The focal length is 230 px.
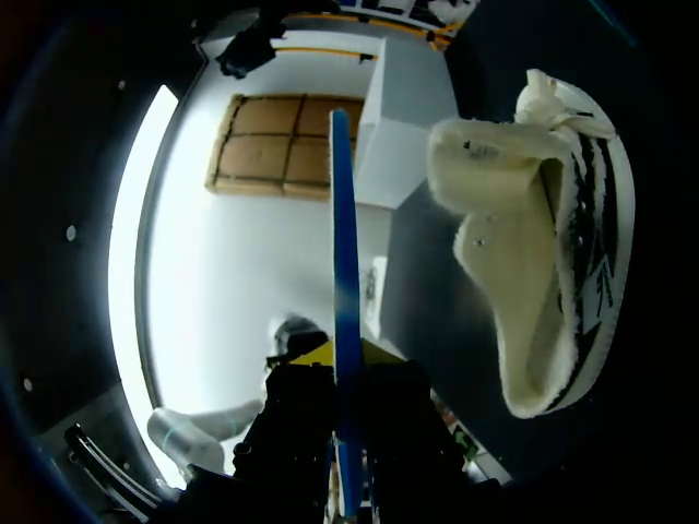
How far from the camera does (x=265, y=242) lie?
1475 mm

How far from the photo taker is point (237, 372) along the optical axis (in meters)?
1.43

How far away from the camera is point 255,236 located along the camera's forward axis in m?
1.47

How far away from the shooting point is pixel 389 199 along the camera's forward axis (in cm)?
60.1

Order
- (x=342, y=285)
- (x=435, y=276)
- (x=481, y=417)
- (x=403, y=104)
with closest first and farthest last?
(x=342, y=285), (x=481, y=417), (x=403, y=104), (x=435, y=276)

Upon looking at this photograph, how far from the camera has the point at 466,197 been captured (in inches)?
5.09

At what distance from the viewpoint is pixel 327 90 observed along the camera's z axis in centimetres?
148.1

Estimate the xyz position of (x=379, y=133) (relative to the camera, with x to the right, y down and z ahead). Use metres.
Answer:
(0.046, -0.198, 0.328)

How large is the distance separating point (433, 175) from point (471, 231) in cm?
4.4

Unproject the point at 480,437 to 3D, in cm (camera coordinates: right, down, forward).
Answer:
(14.6, 20.1, 17.0)

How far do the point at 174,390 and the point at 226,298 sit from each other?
3.802 feet

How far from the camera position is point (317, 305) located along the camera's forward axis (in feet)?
4.92

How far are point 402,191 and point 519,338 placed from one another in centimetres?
47.6

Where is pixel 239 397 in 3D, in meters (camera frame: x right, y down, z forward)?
(-0.868, 1.095, 1.428)

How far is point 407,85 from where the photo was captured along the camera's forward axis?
0.30 meters

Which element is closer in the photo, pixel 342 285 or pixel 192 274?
pixel 342 285

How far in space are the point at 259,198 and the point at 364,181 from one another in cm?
118.9

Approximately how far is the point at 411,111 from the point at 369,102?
1.112ft

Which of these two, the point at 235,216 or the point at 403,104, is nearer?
the point at 403,104

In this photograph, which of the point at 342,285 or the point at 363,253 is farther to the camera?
the point at 363,253

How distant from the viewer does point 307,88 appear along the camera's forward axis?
58.17 inches

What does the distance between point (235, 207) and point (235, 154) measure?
385 millimetres

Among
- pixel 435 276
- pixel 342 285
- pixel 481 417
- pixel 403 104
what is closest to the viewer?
pixel 342 285
